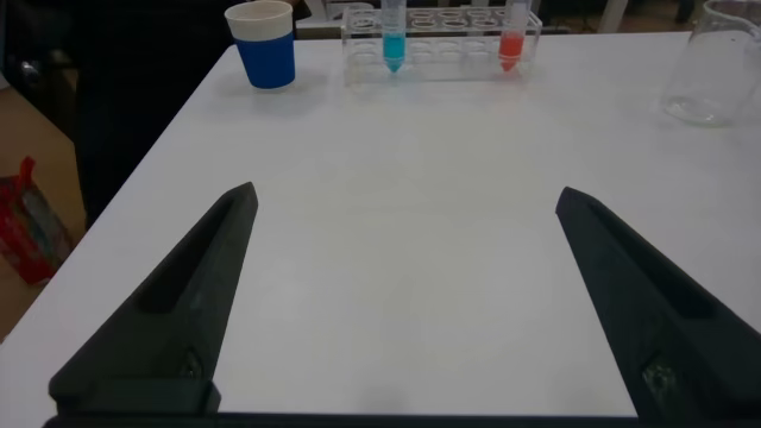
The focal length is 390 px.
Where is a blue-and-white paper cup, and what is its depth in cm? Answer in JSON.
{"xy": [259, 21], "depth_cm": 41.6}
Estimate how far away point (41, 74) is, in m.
0.752
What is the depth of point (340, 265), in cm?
28.5
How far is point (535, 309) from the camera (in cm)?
25.4
